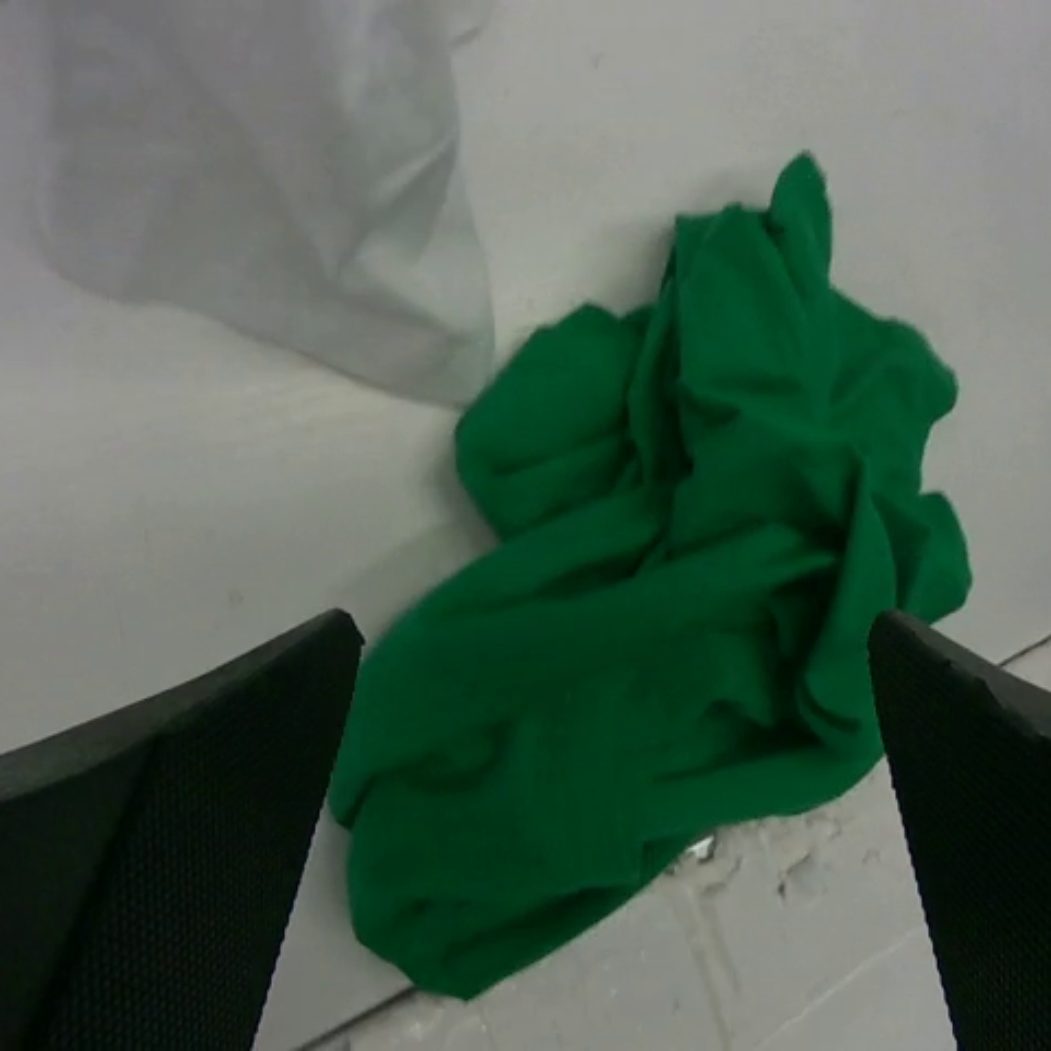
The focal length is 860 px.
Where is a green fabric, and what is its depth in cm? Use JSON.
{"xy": [690, 469], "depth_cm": 26.8}
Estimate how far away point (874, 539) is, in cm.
27.2
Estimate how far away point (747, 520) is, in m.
0.27
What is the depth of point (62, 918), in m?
0.07
